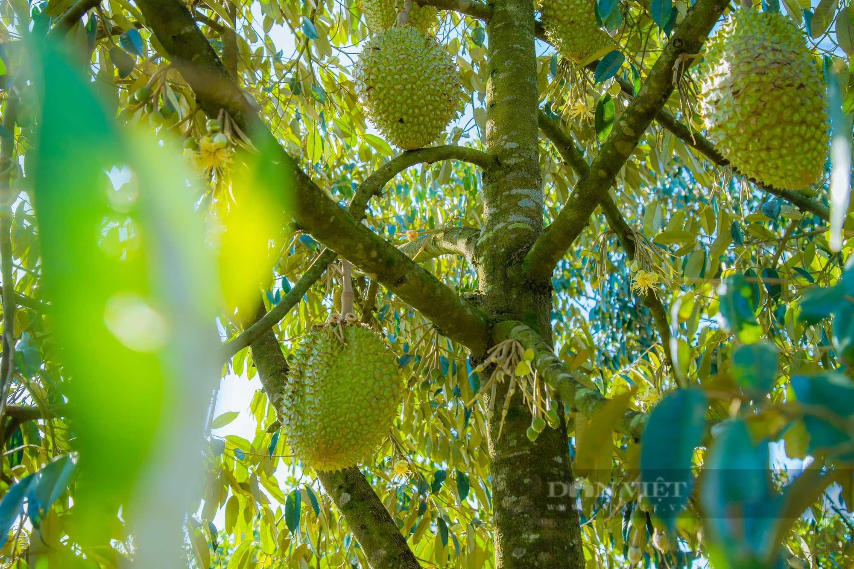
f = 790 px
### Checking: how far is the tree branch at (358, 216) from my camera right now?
From the lens, the tree branch at (358, 216) is about 1.185 m away.

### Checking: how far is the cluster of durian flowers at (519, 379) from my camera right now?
From the lens, the cluster of durian flowers at (519, 379) is about 1.189 m away.

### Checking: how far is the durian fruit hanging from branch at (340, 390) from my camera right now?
From the lens, the durian fruit hanging from branch at (340, 390) is about 1.194 m away.

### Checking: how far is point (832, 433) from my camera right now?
From the lens, point (832, 433) is about 0.597 m away.

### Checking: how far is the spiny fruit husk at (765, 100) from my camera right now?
From the lens, the spiny fruit husk at (765, 100) is about 1.031 m away.

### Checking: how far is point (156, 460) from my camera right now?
From the lens, point (156, 460) is about 0.774 m away.

